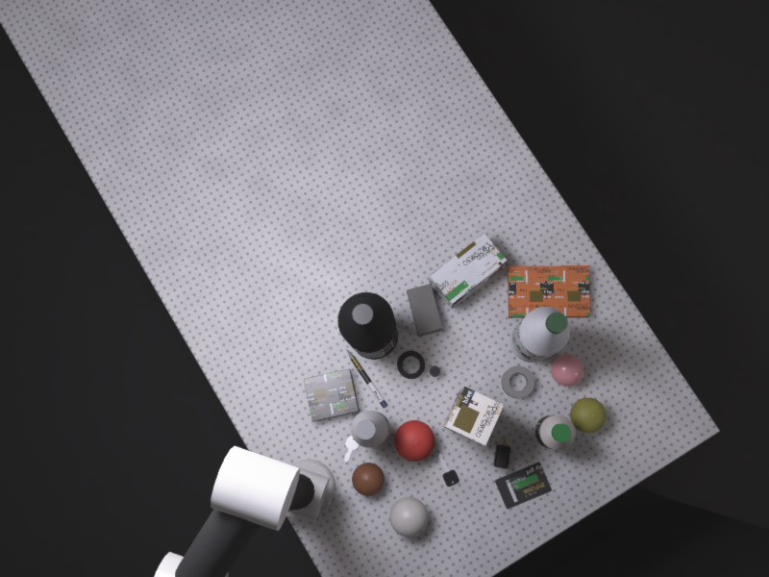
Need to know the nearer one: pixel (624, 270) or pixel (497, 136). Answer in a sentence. The nearer to the camera, of pixel (624, 270) and pixel (497, 136), is pixel (497, 136).
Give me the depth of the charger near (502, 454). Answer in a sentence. The z-distance from the camera to the charger near (502, 454) is 151 centimeters.
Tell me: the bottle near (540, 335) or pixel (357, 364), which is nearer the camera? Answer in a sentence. Of the two, the bottle near (540, 335) and pixel (357, 364), the one nearest the camera is the bottle near (540, 335).
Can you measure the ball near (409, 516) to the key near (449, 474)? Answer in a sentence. Between the ball near (409, 516) and the key near (449, 474), the distance is 12 centimeters.
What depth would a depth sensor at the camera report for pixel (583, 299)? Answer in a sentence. The depth of pixel (583, 299) is 155 centimeters.
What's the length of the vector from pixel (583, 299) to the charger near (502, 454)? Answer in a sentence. Between pixel (583, 299) and the charger near (502, 454), the distance is 31 centimeters.
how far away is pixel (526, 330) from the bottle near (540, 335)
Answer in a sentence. The bottle near (540, 335) and pixel (526, 330) sit about 4 centimeters from each other.
